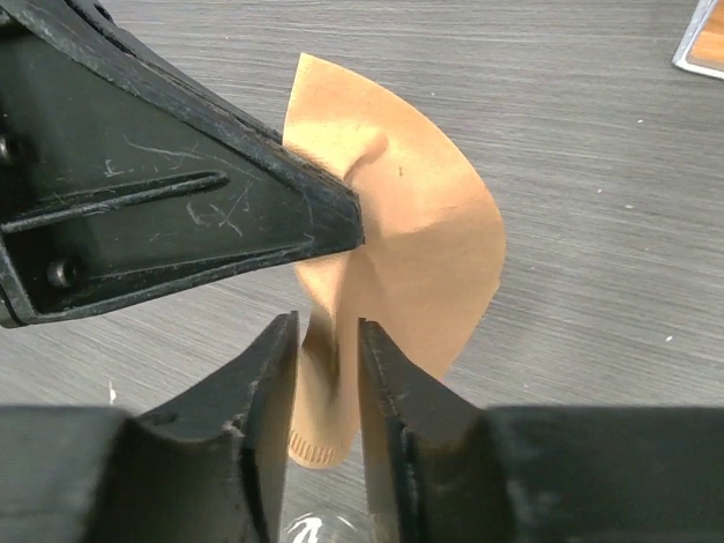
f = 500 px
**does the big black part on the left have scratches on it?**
yes, a few light scratches

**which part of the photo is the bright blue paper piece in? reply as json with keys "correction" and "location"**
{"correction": "the paper piece is tan-orange, not bright blue", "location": "around the middle"}

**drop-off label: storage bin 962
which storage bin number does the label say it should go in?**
it should go in storage bin 962.

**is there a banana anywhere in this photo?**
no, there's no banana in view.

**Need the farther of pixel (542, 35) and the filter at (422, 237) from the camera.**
Pixel (542, 35).

